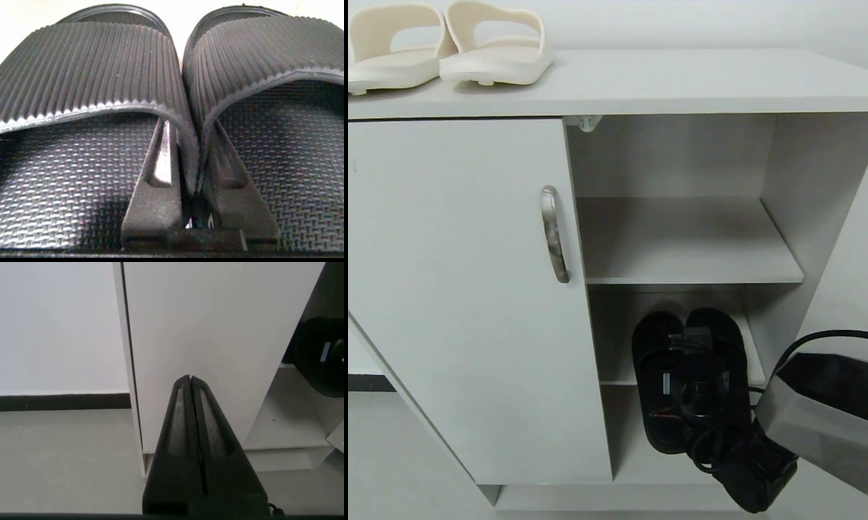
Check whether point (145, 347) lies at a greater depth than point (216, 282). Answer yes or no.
yes

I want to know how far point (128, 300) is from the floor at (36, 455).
19.4 inches

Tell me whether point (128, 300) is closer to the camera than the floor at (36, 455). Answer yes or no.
yes

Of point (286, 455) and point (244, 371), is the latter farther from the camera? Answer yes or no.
no

